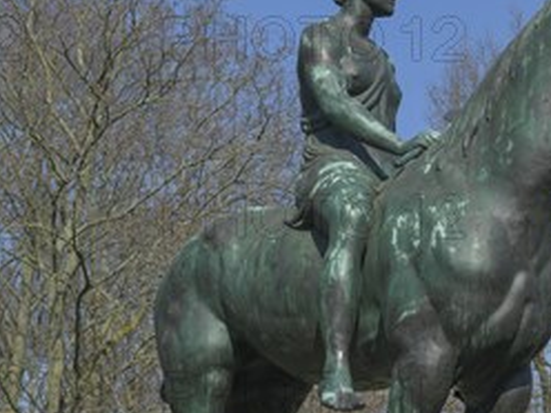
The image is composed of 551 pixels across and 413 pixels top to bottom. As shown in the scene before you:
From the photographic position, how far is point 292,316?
22.8 ft

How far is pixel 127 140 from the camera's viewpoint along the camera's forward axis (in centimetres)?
2052

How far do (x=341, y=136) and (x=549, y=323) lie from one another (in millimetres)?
1386

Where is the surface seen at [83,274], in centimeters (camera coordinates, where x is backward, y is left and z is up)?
(-2038, 249, -88)

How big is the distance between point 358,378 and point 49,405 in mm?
13839

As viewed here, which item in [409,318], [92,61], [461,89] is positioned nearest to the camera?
[409,318]

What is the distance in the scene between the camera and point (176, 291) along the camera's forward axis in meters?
7.57

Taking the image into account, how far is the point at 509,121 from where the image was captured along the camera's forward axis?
21.5 ft

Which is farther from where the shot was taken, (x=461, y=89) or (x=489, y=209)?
(x=461, y=89)

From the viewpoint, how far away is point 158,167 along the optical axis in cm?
2134

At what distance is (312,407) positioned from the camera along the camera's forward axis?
27.2 m

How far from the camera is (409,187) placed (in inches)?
263

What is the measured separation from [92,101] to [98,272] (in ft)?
10.3

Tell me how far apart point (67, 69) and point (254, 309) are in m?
13.8

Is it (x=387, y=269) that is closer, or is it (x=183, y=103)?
(x=387, y=269)

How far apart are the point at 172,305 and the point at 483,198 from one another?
1853 mm

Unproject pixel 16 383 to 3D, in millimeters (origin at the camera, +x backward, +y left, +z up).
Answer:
(-21447, 3531, -2417)

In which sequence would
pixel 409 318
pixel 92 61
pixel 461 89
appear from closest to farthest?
pixel 409 318 → pixel 92 61 → pixel 461 89

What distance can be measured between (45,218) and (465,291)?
14197 millimetres

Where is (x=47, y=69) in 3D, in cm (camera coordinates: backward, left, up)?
(-1955, 280, 168)

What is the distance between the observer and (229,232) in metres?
7.45

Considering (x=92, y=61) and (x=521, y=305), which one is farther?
(x=92, y=61)

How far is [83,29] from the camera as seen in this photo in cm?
1941
